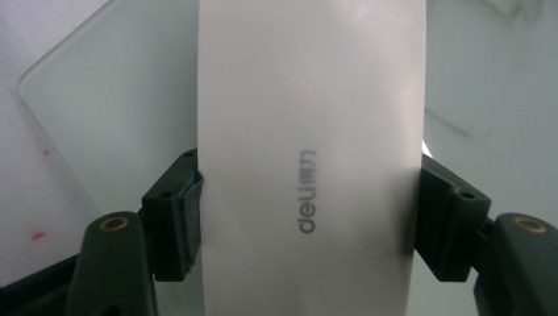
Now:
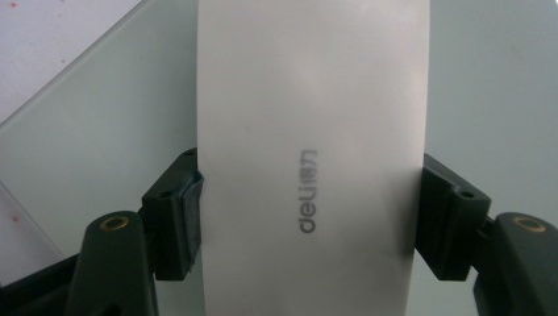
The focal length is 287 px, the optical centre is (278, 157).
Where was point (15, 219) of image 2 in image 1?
[43, 152]
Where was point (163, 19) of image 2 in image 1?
out of view
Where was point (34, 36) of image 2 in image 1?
out of view
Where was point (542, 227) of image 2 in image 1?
on the gripper
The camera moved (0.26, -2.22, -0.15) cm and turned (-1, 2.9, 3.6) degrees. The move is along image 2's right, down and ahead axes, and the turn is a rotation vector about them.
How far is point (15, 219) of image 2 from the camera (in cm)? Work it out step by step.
Same point in image 1: (43, 152)
Lens distortion: small
Without the rotation = (43, 152) rotated by (1, -2.9, -3.6) degrees = (18, 163)
Parallax in y = 163 - 219 = -56 px
Pixels from centre = 163 - 157 = 6 px
Depth = (focal length · move down - pixels from centre · move ahead) / parallax = (287 · (-2.22) - 6 · (-0.15)) / (-56) = (-637.14 - (-0.9)) / (-56) = -636.24 / (-56) = 11.4 cm
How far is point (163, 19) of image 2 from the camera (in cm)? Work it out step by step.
Same point in image 1: out of view, so can't triangulate
Depth by eye ≈ 10.0 cm
